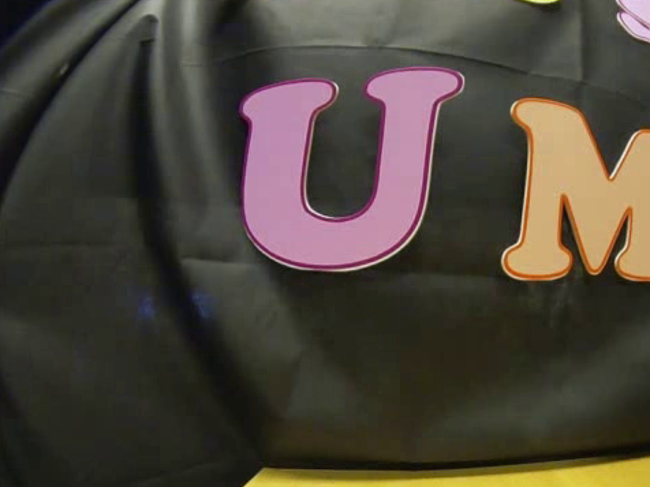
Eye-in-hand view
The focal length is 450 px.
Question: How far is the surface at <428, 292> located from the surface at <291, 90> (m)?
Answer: 0.409

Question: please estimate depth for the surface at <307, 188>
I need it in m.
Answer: 0.602

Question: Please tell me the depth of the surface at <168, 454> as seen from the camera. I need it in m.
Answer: 0.566

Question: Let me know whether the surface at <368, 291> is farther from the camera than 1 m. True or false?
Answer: false

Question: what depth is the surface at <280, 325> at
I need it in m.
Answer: 0.580

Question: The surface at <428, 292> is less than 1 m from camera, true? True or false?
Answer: true

